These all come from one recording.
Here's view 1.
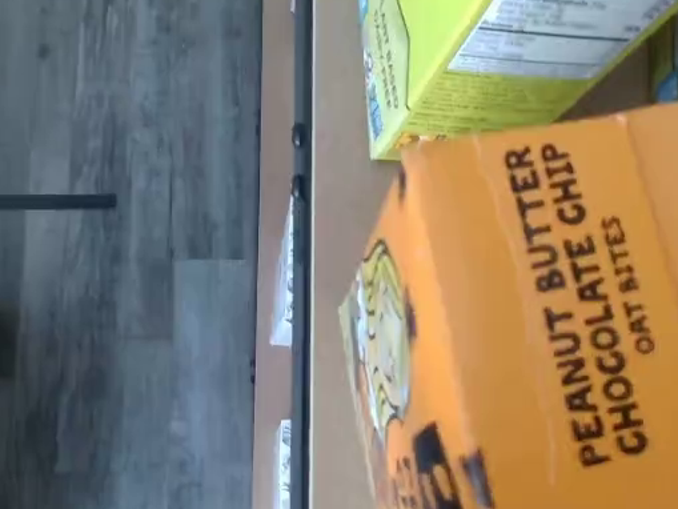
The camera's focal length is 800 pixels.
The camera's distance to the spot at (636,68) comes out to 29.7 centimeters.
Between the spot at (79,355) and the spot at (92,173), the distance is 22.2 centimeters.
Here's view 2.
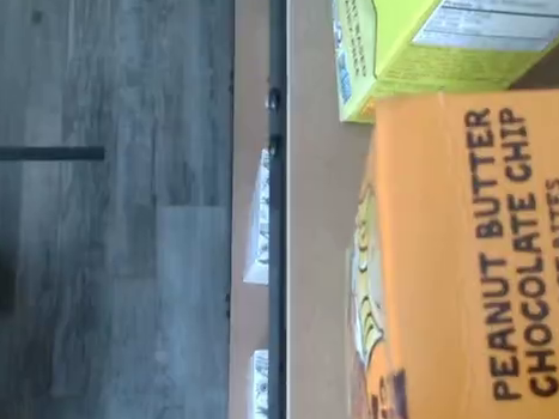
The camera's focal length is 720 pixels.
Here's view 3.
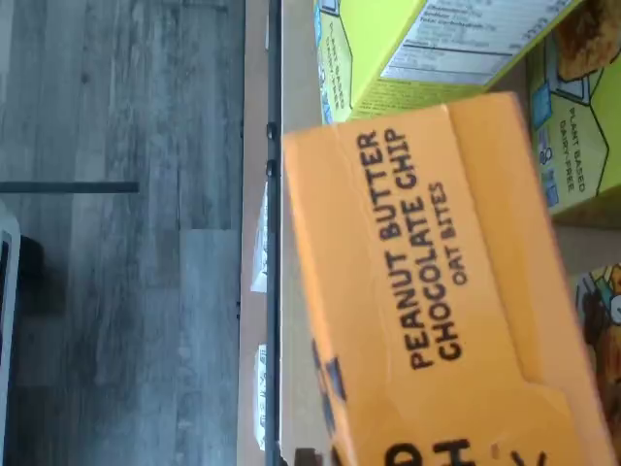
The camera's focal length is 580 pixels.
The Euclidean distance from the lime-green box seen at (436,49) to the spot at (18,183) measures 93.2 centimeters.
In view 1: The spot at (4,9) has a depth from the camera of 104.3 centimeters.
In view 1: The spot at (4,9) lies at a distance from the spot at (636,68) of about 94.6 centimeters.
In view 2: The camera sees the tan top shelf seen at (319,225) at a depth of 26.5 centimeters.
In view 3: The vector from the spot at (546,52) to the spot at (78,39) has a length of 95.5 centimeters.
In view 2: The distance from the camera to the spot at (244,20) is 97.8 centimeters.
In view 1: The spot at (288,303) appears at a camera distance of 71.8 centimeters.
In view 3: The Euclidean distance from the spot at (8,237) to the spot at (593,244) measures 61.1 centimeters.
